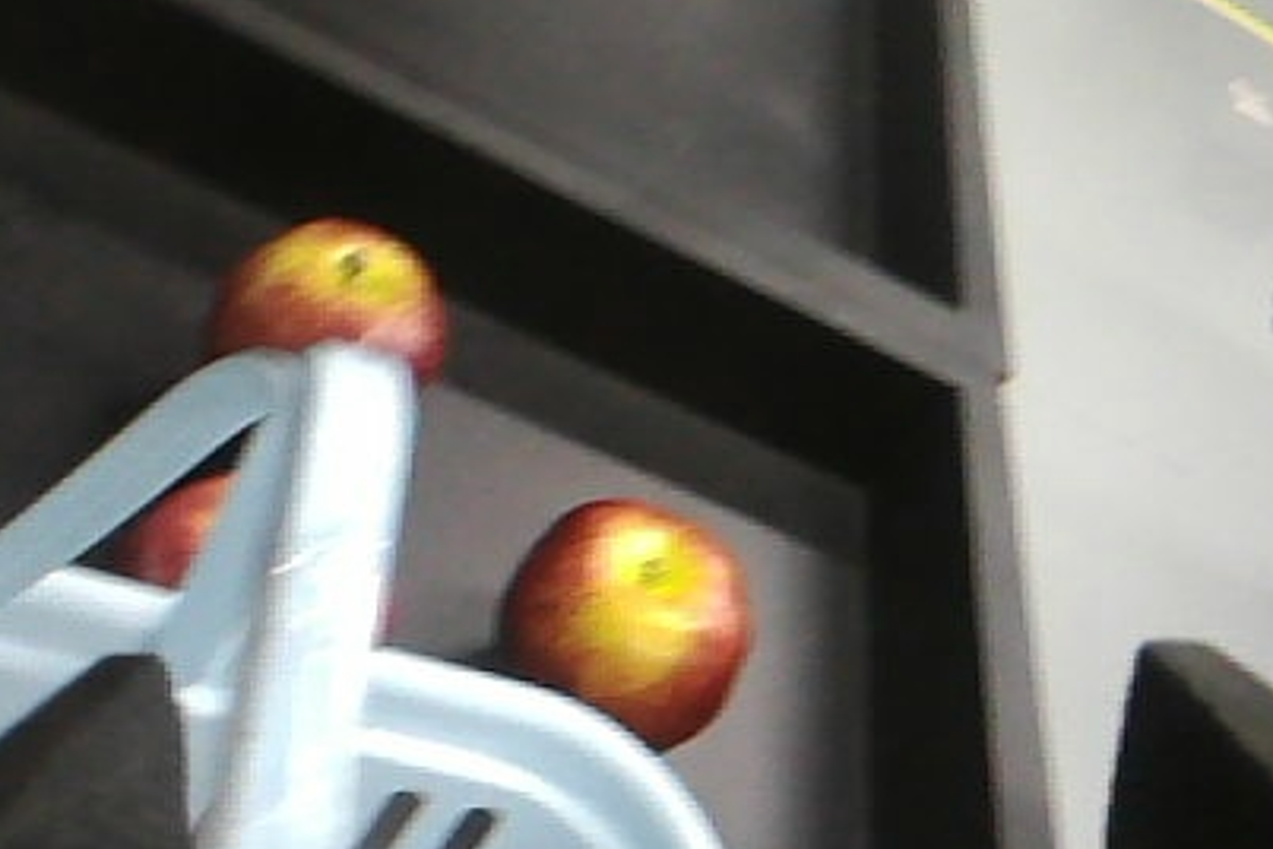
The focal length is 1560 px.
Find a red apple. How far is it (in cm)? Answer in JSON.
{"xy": [622, 609], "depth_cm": 46.2}
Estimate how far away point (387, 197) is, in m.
0.60
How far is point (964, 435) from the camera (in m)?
0.61
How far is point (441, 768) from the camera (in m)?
0.32
